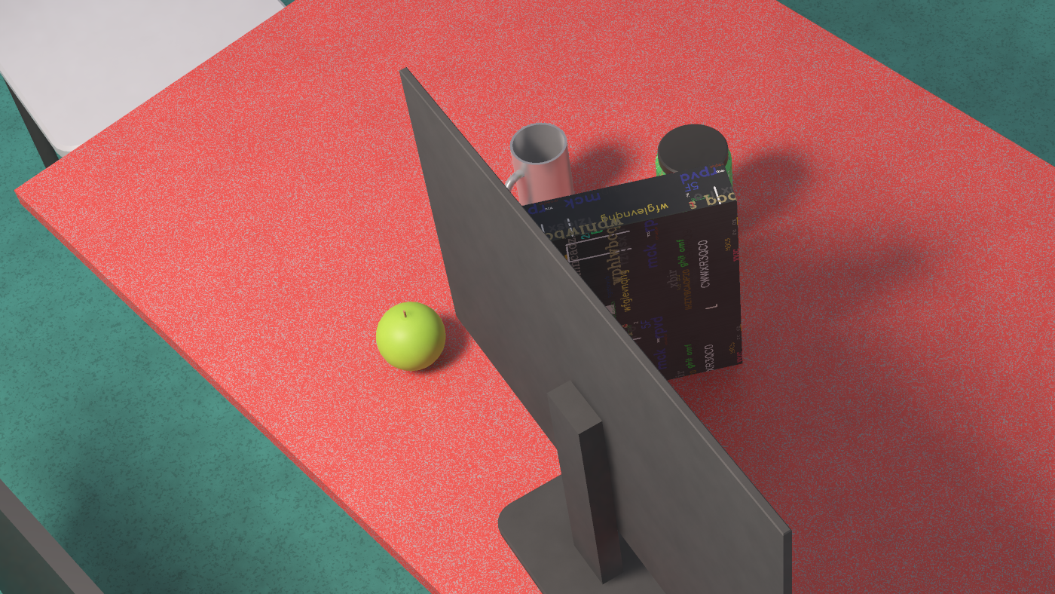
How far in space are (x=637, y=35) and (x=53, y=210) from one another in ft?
2.51

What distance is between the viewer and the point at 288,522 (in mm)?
2900

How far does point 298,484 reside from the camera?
115.88 inches

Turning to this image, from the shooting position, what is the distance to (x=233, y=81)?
2.37 meters

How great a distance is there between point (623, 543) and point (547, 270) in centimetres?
41.6

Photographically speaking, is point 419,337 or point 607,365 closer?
point 607,365

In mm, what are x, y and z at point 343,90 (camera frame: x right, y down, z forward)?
(-236, -264, 2332)

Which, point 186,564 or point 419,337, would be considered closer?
point 419,337

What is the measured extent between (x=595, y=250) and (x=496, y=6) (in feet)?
2.27

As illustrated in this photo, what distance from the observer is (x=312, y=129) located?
229.5 cm

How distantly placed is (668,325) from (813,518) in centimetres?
25.0

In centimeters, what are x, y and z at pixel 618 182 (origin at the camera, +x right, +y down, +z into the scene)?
(10.9, -13.8, 218.2)

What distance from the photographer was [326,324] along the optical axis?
2.10m

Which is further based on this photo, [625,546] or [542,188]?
[542,188]

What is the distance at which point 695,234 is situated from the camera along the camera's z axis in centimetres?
181.2

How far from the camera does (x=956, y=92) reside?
10.871 feet

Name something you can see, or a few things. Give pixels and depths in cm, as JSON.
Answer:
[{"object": "mug", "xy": [540, 163], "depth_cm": 206.5}]

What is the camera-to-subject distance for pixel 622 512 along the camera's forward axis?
173.3cm
